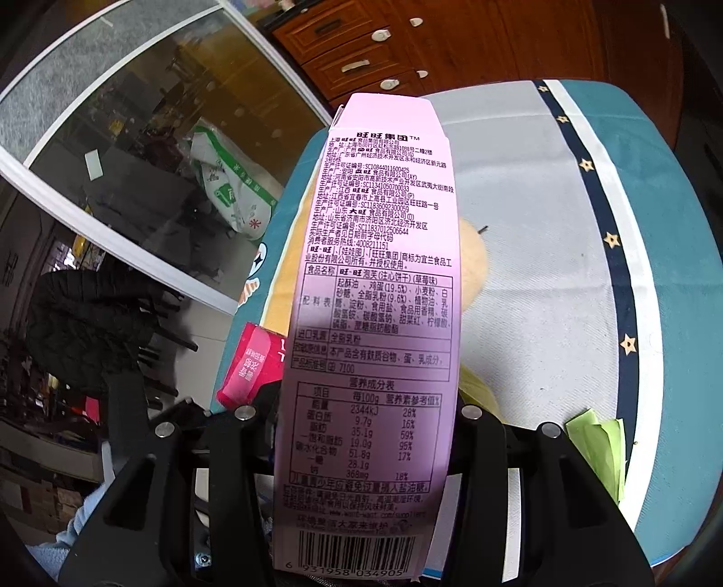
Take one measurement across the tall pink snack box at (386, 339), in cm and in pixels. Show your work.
Actual span: about 5.0 cm
Opposite edges: (288, 329), (459, 347)
Apparent span = sqrt((459 - 288)^2 + (347 - 329)^2) = 172 px
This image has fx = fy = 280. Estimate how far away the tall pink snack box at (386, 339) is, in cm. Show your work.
Depth = focal length * actual span / apparent span = 280 * 5.0 / 172 = 8.1 cm
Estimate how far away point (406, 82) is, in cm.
87.9
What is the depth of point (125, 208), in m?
0.834
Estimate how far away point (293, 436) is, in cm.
6.8
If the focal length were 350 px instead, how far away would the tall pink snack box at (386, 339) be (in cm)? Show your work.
Depth = focal length * actual span / apparent span = 350 * 5.0 / 172 = 10.2 cm
